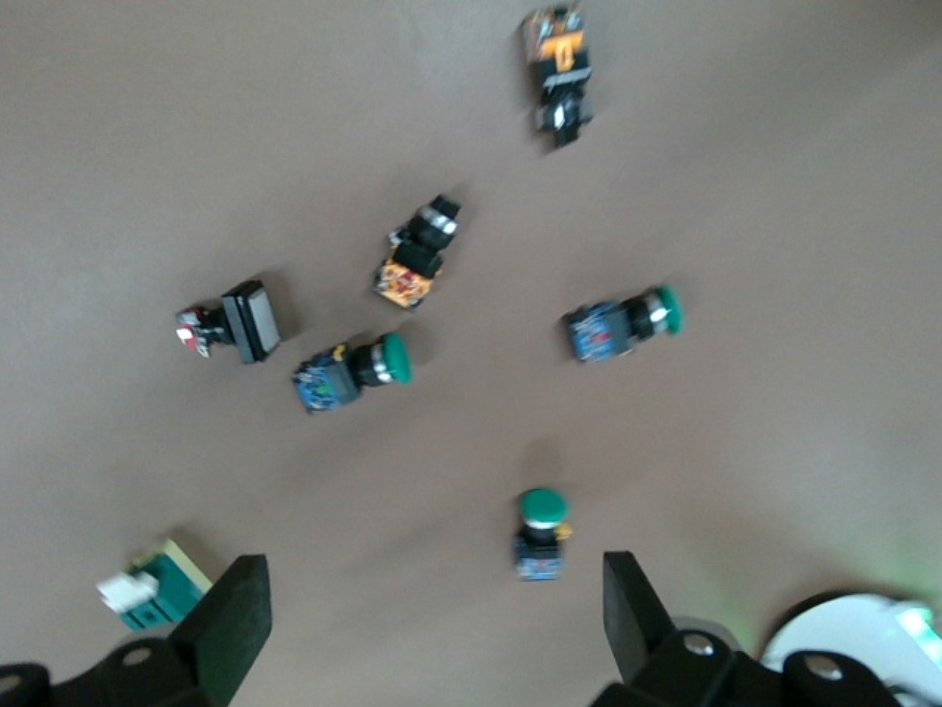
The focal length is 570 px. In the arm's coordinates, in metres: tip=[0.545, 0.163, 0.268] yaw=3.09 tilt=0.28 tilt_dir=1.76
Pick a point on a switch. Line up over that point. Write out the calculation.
Switch: at (147, 585)
Where the gripper would land: (430, 299)
Offset right in the image ~ -0.223 m
Offset up in the image ~ -0.205 m
Image right, in the arm's axes = (cos(yaw), sin(yaw)) = (cos(3.09), sin(3.09)) = (-0.999, 0.052)
Image up, in the arm's axes = (-sin(yaw), cos(yaw)) = (-0.052, -0.999)
Move = offset right * image right + offset up * image up = -0.223 * (-0.999, 0.052) + (-0.205) * (-0.052, -0.999) = (0.233, 0.193) m
Target = tip + move = (0.545, 0.163) + (0.233, 0.193) = (0.778, 0.356) m
Distance to move = sqrt(0.233**2 + 0.193**2) = 0.303 m
Lined up to begin with (within 0.02 m)? 0.303 >= 0.02, so no
